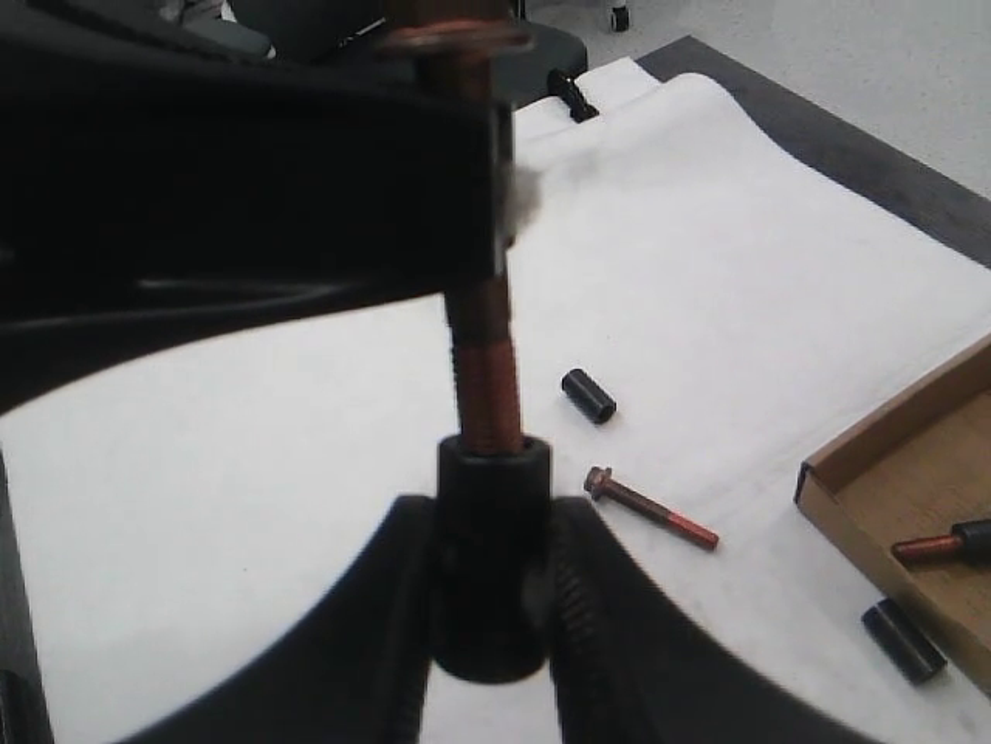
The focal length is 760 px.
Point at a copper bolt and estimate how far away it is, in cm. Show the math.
Position in the image: (600, 484)
Edge pixels: (588, 478), (718, 535)
Span in the image = sqrt((718 - 588)^2 + (535 - 478)^2) = 142 px
Real span: about 7.2 cm
Distance from the camera = focal length * real span / span in the image = 760 * 7.2 / 142 = 38.5 cm
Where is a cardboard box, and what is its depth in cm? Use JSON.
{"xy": [903, 476], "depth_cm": 40.0}
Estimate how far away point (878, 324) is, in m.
0.470
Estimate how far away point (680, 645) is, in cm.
7.6
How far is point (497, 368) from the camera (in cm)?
10.4
